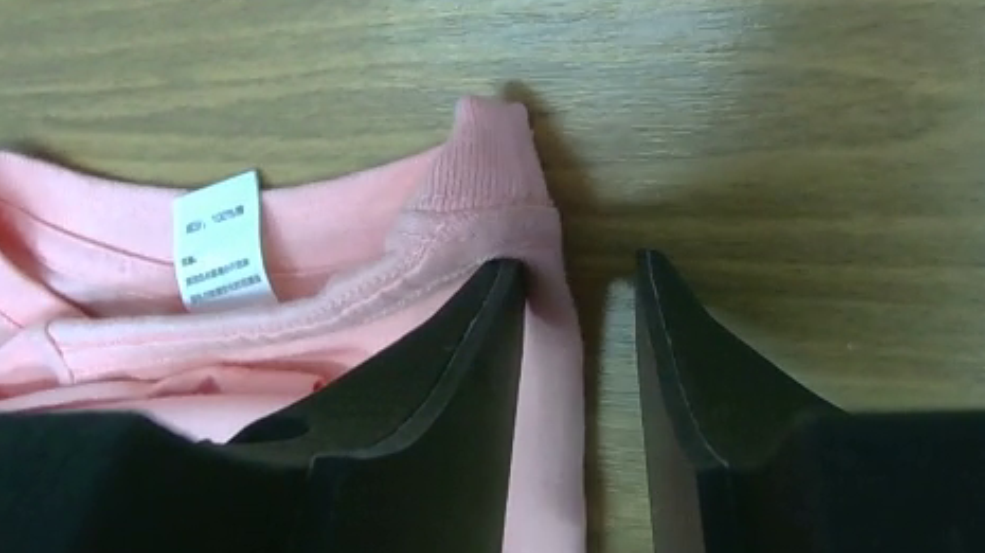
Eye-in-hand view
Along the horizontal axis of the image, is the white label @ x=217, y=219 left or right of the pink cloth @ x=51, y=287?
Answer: Right.
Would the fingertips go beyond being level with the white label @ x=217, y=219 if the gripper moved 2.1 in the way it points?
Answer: Yes.
